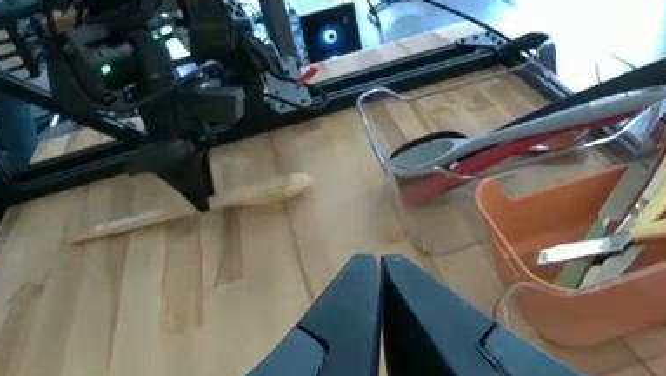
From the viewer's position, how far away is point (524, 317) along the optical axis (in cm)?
44.8

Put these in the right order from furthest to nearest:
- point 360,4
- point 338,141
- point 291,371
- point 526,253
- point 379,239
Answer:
point 360,4 → point 338,141 → point 379,239 → point 526,253 → point 291,371

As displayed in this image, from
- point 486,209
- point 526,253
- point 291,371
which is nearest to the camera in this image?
point 291,371

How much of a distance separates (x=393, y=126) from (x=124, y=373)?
0.43 m

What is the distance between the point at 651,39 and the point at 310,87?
7.620 ft

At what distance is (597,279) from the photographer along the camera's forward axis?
430 millimetres

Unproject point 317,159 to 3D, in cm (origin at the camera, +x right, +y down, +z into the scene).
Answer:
(-1.9, -3.6, 70.6)

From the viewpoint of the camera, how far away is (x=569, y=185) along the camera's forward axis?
0.48 m

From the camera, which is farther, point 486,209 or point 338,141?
point 338,141

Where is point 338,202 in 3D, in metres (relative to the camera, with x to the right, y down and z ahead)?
(0.006, 0.016, 0.626)

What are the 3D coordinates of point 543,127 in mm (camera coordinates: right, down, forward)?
(187, -53, 505)

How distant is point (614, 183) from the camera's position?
48.9cm

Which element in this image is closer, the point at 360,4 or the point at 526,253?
the point at 526,253

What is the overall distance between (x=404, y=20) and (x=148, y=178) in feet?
8.96

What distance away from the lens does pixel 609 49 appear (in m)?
2.54

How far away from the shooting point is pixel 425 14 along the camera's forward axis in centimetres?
326.8

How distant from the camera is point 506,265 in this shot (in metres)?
0.43

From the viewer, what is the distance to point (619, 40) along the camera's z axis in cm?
257.8

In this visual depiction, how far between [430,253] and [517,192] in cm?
11.3

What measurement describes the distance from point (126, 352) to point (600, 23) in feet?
9.40

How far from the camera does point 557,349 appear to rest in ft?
1.38

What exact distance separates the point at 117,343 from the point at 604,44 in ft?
8.70

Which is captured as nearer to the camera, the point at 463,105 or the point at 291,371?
the point at 291,371
